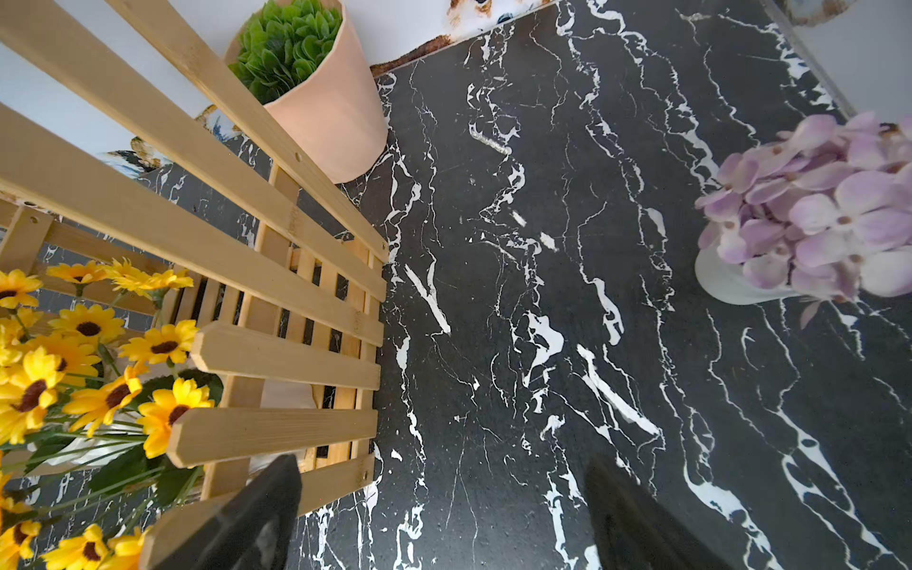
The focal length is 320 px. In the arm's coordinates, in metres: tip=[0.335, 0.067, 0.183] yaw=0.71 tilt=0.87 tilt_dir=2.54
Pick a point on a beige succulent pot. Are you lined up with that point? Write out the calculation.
Beige succulent pot: pixel (330, 111)
Spot straight below the gripper: (507, 440)
Offset right in the picture ≈ -0.131 m
Offset up in the picture ≈ 0.255 m
Picture right, in the arm's axes = (cos(yaw), sin(yaw)) = (cos(0.71), sin(0.71)) = (0.758, 0.652)
Picture up, in the arm's axes = (-sin(yaw), cos(yaw)) = (-0.652, 0.758)
Move = offset right * picture right + offset up * picture up = -0.131 * (0.758, 0.652) + 0.255 * (-0.652, 0.758) = (-0.266, 0.108) m
Target = tip + move = (0.335, 0.067) + (-0.266, 0.108) = (0.069, 0.175) m
Distance to move = sqrt((-0.266)^2 + 0.108^2) = 0.287 m
Lined up (within 0.02 m)? 0.287 >= 0.02, so no
